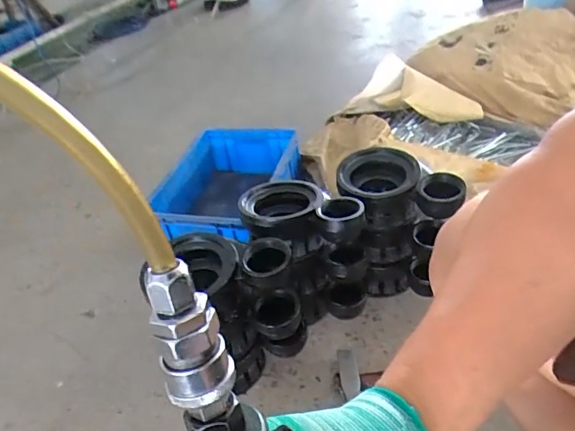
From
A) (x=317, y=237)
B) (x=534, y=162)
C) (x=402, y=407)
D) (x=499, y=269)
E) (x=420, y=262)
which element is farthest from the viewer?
(x=420, y=262)

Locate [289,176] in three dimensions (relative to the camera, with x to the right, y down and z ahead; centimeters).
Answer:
(0.5, -9.7, 114.7)

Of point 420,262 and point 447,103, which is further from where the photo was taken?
point 447,103

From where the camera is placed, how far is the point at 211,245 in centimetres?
71.4

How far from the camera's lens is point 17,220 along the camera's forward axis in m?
1.280

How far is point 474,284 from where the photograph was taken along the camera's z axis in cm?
28.3

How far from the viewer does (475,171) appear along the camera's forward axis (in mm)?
1088

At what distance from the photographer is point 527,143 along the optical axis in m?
1.223

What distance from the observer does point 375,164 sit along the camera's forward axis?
2.756 feet

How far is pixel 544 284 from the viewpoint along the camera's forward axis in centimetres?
27.2

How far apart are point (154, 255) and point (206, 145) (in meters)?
1.120

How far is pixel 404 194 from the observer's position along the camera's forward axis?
0.772 m

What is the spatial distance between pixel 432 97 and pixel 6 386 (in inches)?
47.20

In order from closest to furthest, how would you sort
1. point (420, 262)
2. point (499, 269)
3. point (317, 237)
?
point (499, 269), point (317, 237), point (420, 262)

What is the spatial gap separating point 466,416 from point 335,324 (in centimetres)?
65.2

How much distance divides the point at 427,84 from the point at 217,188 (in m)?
0.648

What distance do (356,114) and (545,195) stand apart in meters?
1.052

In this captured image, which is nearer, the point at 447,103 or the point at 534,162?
the point at 534,162

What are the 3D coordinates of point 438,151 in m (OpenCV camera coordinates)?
(0.386, -0.163, 1.175)

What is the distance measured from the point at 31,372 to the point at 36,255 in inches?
15.02

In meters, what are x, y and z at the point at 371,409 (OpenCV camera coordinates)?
(0.043, 0.099, 0.235)

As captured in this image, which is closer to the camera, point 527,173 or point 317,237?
point 527,173

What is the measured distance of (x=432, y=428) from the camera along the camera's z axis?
0.241m
